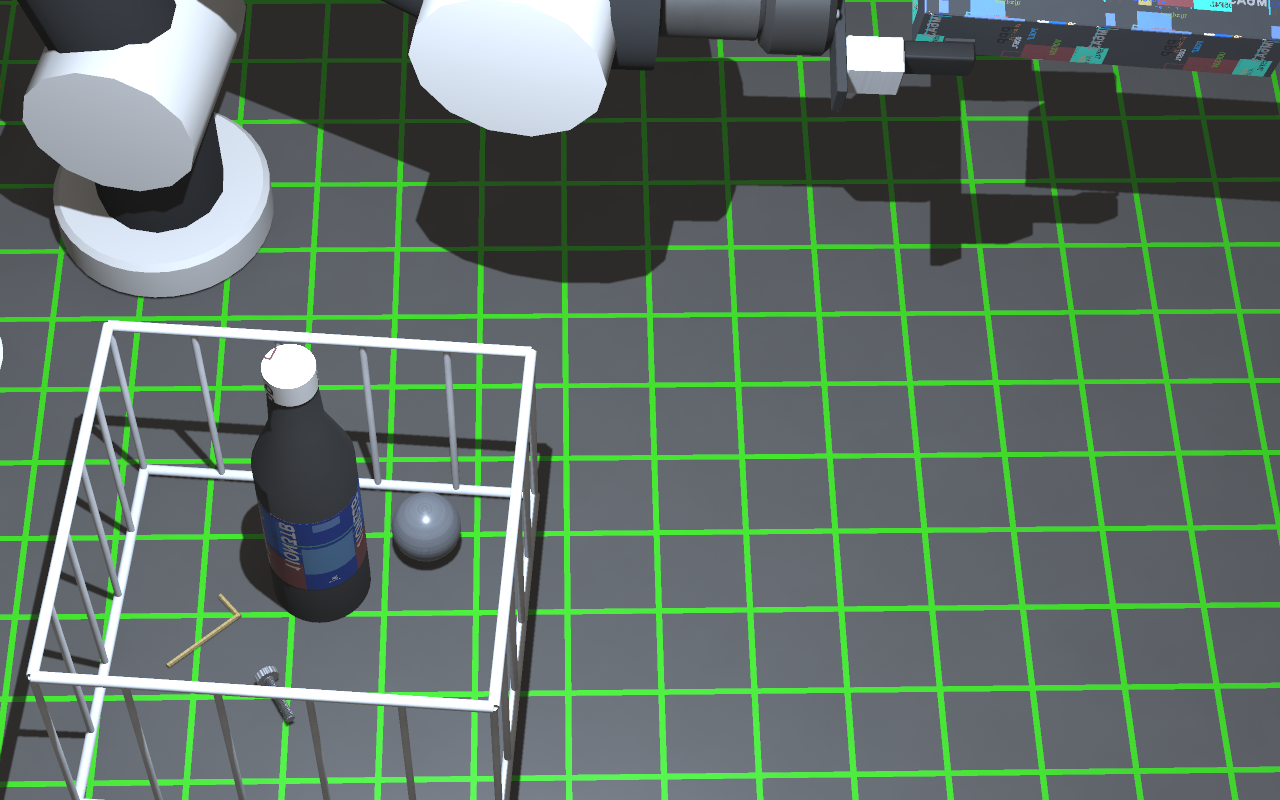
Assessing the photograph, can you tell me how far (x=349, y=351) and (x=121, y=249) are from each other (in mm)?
164

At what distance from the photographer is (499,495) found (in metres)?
1.663

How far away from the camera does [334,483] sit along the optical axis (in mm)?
1503

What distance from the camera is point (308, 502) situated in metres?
1.502

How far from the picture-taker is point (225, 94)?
6.075ft

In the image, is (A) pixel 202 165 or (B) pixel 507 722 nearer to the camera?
(B) pixel 507 722

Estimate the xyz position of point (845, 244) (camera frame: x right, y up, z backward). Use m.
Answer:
(0.139, 0.105, -1.788)

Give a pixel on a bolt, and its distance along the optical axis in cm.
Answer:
(269, 679), 158.2 cm

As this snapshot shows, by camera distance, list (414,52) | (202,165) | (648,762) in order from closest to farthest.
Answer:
(414,52), (648,762), (202,165)

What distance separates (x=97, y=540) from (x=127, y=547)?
2.4 centimetres

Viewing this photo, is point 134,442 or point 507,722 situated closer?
point 507,722

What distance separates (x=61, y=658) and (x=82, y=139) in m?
0.321

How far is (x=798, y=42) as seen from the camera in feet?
4.792

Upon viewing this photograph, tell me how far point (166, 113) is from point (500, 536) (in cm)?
33.1

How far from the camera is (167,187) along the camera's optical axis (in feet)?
5.589

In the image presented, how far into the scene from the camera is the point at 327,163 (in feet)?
5.967

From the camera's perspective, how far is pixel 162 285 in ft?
5.698

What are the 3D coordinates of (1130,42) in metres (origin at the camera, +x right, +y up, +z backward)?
(0.274, 0.200, -1.476)

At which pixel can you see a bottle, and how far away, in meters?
(308, 495), 1.499 meters
